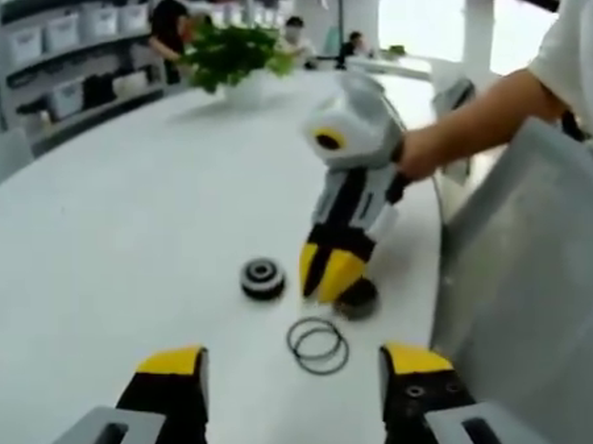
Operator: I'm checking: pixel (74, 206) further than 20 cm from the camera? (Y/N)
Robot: Y
